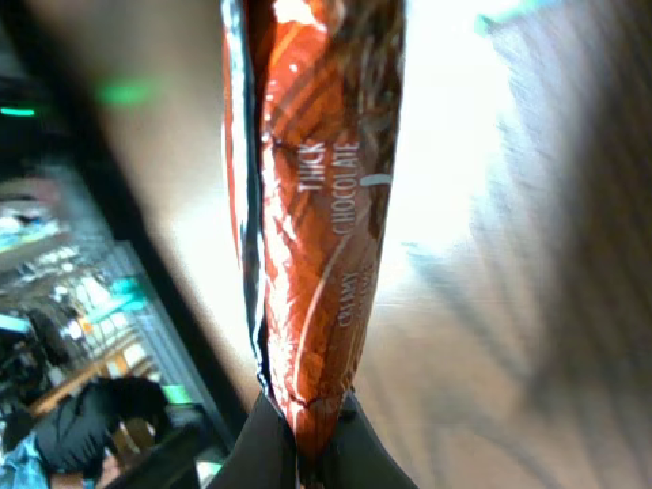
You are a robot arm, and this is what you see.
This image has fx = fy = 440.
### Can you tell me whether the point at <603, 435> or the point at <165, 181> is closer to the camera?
point at <603, 435>

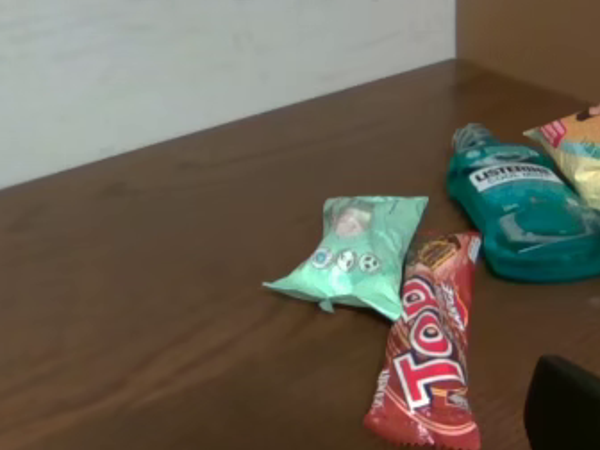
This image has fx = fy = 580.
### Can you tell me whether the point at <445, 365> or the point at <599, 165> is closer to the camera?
point at <445, 365>

